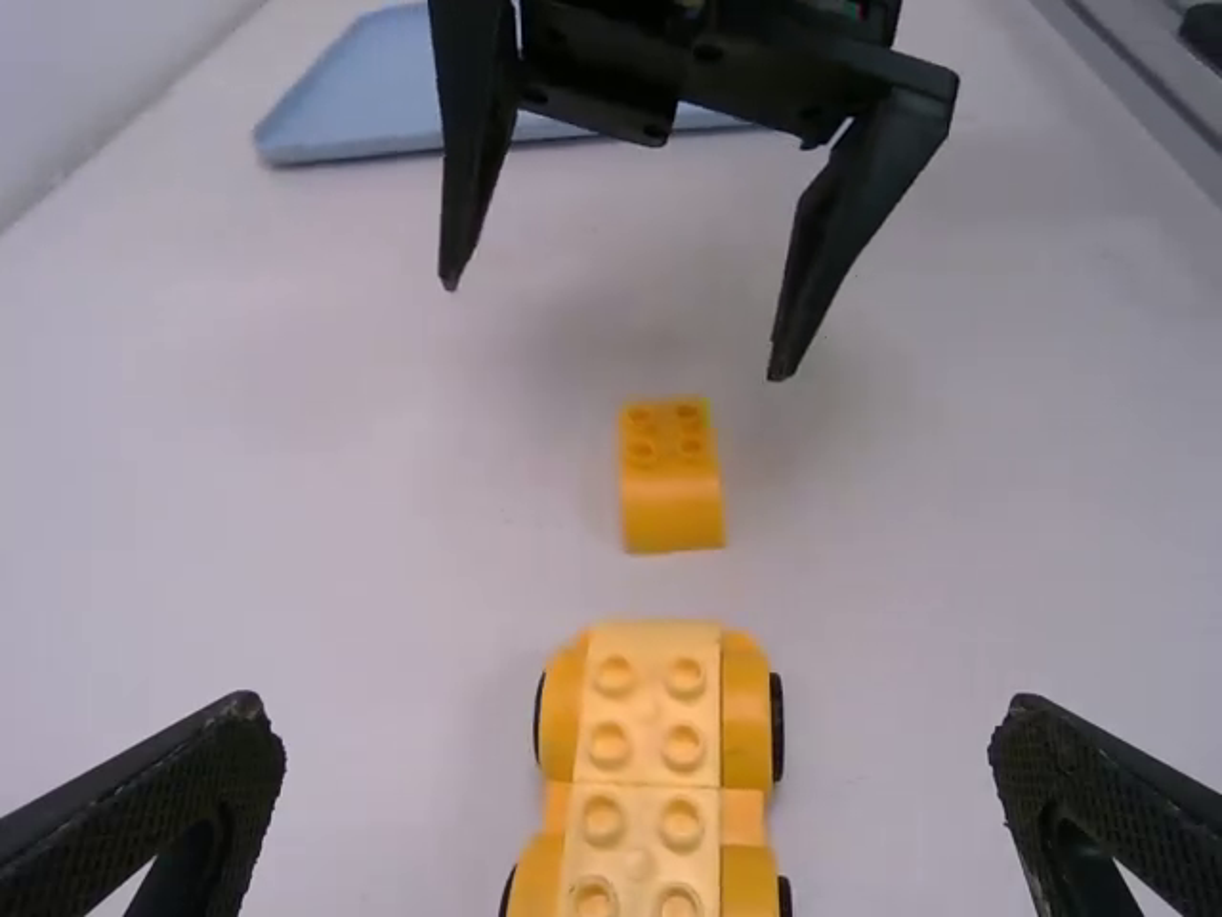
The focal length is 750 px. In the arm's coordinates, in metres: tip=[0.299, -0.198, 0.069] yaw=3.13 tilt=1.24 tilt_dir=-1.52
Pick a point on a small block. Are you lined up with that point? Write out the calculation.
Small block: pixel (673, 476)
Going straight down, the gripper lands at: (690, 886)
Gap right in the picture ≈ 0.000 m
Gap up in the picture ≈ 0.120 m
Picture right, in the arm's axes = (cos(yaw), sin(yaw)) = (cos(3.13), sin(3.13)) = (-1.000, 0.012)
Picture up, in the arm's axes = (-sin(yaw), cos(yaw)) = (-0.012, -1.000)
Move = gap right × picture right + gap up × picture up = 0.000 × (-1.000, 0.012) + 0.120 × (-0.012, -1.000) = (-0.001, -0.120) m
New position = tip + move = (0.299, -0.198) + (-0.001, -0.120) = (0.298, -0.318) m
Distance to move = √((-0.001)² + (-0.120)²) = 0.120 m
Lined up (within 0.02 m)? 0.120 ≥ 0.02, so no
